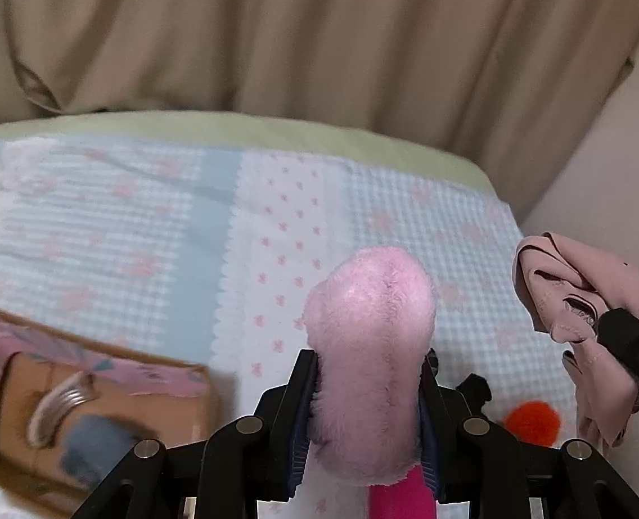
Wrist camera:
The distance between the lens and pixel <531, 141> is 0.658 m.
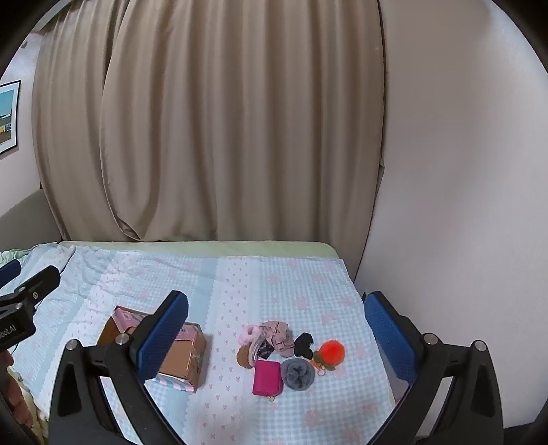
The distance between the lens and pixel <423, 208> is 0.561 m.
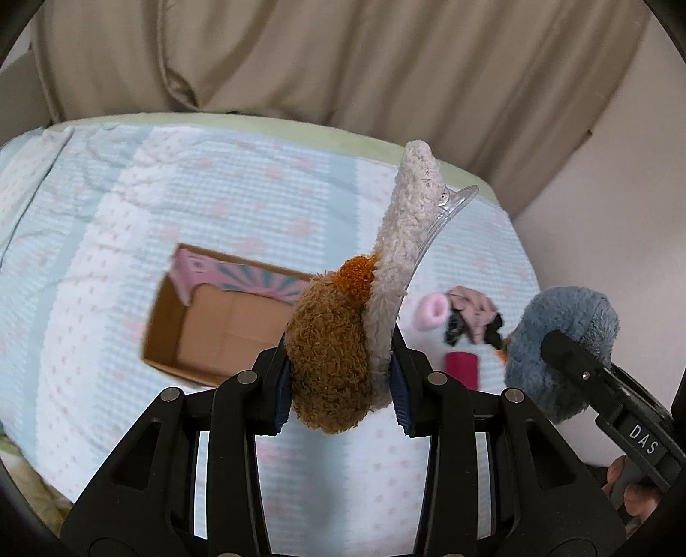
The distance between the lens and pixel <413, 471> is 0.322 m.
